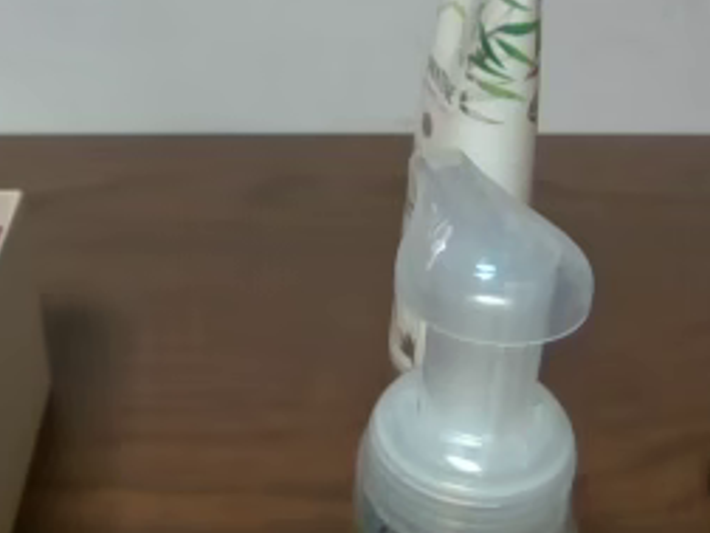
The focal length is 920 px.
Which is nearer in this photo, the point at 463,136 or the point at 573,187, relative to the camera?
the point at 463,136

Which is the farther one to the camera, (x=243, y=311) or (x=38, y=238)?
(x=38, y=238)

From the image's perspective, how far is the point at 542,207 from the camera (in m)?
0.540

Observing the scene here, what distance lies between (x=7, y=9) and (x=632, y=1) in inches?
15.54

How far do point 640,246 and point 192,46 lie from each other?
0.298 metres

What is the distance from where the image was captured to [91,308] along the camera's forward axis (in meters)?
0.432

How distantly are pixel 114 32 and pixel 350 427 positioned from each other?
1.078 ft

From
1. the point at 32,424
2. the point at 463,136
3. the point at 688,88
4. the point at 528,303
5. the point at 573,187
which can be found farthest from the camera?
the point at 688,88

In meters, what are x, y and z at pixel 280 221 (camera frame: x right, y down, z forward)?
(-0.043, -0.025, 0.514)

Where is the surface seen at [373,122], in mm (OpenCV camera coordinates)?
(11, -97, 617)

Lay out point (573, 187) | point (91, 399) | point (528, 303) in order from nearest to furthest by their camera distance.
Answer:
point (528, 303) → point (91, 399) → point (573, 187)

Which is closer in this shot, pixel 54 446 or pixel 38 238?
pixel 54 446

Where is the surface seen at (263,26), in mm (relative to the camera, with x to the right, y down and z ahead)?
(-59, -152, 576)

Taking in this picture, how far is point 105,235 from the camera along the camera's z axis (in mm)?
493

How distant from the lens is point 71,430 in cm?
35.9

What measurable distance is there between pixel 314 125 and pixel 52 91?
0.573ft

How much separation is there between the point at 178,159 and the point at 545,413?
1.448 feet

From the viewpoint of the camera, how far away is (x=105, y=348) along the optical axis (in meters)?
0.406

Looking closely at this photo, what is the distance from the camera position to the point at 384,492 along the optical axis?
17.7cm

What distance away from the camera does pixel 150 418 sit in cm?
36.8

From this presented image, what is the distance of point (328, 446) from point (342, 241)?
0.162m

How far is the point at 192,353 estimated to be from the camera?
0.405 m

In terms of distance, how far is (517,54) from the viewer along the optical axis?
27.2 cm
